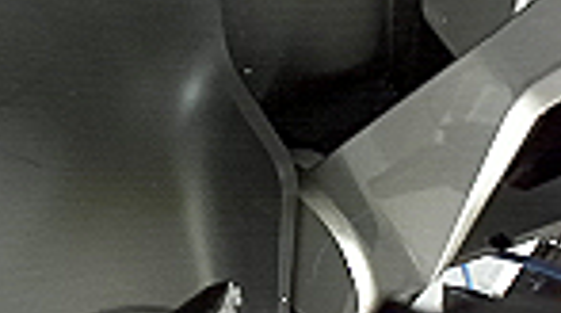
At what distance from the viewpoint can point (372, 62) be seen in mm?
299

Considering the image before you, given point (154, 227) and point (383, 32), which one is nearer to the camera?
point (154, 227)

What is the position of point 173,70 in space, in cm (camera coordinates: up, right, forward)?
(3.9, -4.9, 15.8)

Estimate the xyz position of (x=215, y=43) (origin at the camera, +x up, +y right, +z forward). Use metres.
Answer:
(0.055, -0.032, 0.167)

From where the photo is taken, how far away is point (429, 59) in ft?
0.960

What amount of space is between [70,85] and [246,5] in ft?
0.375

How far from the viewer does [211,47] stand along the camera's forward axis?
0.545ft

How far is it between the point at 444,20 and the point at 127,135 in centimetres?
29.3

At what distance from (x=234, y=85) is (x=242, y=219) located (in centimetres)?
7.1

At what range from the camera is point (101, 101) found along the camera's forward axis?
142mm

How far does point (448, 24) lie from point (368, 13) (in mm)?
94

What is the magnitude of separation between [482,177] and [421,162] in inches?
0.90

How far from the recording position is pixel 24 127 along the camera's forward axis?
127 mm

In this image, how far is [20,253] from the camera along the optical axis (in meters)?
0.137

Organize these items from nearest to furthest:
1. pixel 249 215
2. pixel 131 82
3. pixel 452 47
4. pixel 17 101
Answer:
pixel 17 101
pixel 131 82
pixel 249 215
pixel 452 47

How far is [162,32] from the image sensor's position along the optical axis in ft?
0.492

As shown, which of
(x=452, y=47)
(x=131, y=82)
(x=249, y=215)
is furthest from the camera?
(x=452, y=47)

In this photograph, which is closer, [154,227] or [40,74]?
[40,74]

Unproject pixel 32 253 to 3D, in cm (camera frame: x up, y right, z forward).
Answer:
(-4.1, -10.4, 14.0)

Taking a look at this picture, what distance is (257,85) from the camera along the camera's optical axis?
0.736ft

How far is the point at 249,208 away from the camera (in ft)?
0.590

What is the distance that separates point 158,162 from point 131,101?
1.25 inches
